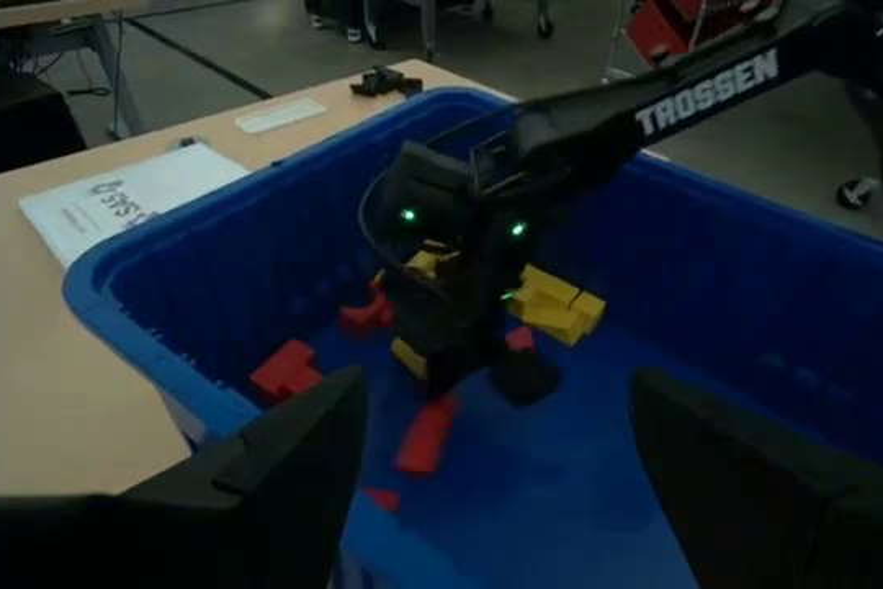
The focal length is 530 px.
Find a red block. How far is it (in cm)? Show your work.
Pixel: (422, 449)
Edges: (413, 471), (440, 399)
Size in the image = sqrt((440 - 413)^2 + (471 - 399)^2) = 77 px
Physical size: about 7.1 cm
Distance = focal length * physical size / size in the image = 530 * 7.1 / 77 = 48.9 cm
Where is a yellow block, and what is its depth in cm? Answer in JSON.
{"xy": [589, 305], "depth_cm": 58.5}
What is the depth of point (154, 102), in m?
2.737
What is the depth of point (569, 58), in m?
3.315
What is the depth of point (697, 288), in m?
0.515
